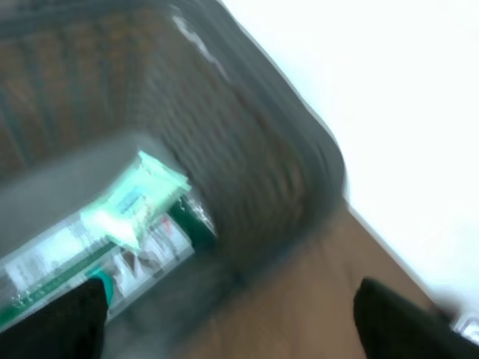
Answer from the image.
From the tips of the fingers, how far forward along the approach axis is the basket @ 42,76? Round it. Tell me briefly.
To be level with the basket @ 42,76, the gripper must still advance 27 cm.
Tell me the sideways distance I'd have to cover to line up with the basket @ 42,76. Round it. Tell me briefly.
The TCP must translate sideways to align with the basket @ 42,76, by 19 cm left.
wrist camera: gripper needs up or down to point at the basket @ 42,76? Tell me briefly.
To point right at the basket @ 42,76, the image-frame shift for the gripper is up.
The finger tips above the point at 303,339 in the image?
Yes.
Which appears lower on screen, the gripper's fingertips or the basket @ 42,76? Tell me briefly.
In the shot, the gripper's fingertips appear lower than the basket @ 42,76.
